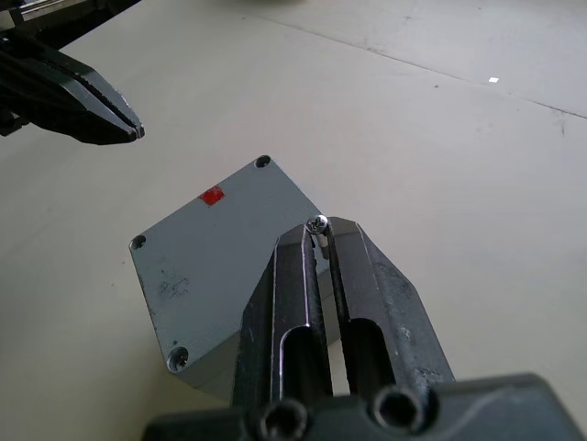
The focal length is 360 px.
Range to the spot at pixel column 474, row 107?
Options: 43.5 cm | 23.7 cm
23.7 cm
Work out how far the spot at pixel column 207, row 211 is from the camera's viewpoint.
Options: 14.9 cm | 24.6 cm
14.9 cm
What is the distance between the spot at pixel column 84, row 66 and the spot at pixel column 492, row 26, measured point to point?
Options: 30.2 cm | 14.7 cm
30.2 cm
Would you say the spot at pixel column 564, row 109 is behind the spot at pixel column 84, row 66, depth-wise, from the camera's view?
Options: No | Yes
Yes
Let me know the depth of the spot at pixel column 426, row 72.
Options: 47.6 cm | 27.3 cm
27.3 cm
